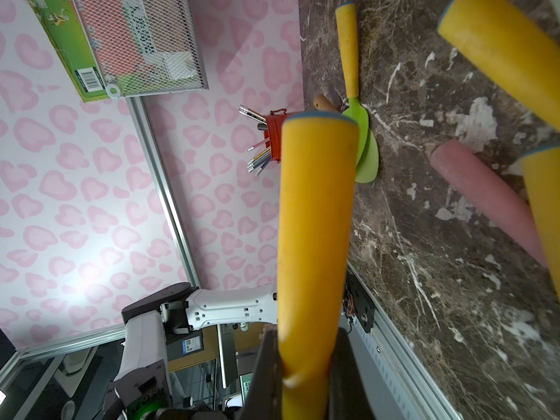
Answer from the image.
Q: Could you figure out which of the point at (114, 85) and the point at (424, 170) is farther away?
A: The point at (114, 85)
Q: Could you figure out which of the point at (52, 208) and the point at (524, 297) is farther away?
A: The point at (52, 208)
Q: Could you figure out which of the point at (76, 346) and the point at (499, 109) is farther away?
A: The point at (76, 346)
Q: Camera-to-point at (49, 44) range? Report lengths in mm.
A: Approx. 507 mm
